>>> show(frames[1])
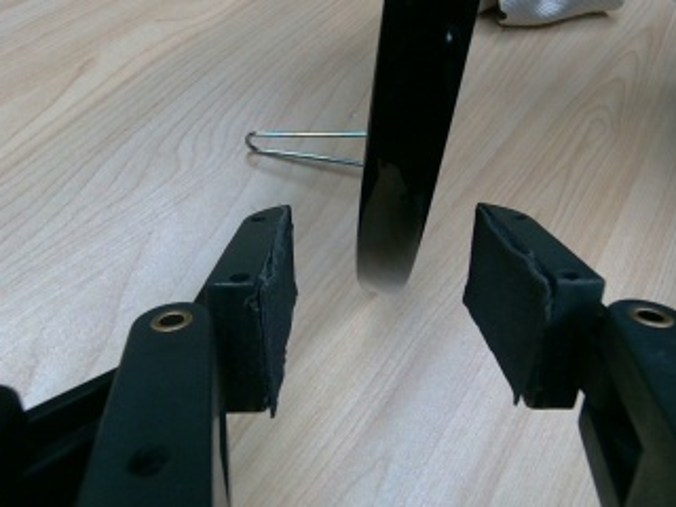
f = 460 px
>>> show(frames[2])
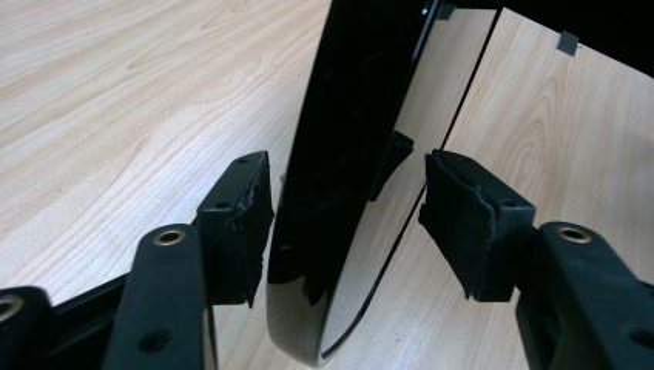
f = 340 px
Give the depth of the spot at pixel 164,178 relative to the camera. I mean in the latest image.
211 mm
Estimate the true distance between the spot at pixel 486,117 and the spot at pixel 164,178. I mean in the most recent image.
266 mm
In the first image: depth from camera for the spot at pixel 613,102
297 mm
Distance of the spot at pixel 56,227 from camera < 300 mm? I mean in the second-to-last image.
Yes
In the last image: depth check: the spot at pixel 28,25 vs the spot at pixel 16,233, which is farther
The spot at pixel 28,25
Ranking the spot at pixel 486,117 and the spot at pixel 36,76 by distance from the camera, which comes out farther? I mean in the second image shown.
The spot at pixel 486,117
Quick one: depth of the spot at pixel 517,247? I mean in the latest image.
75 mm
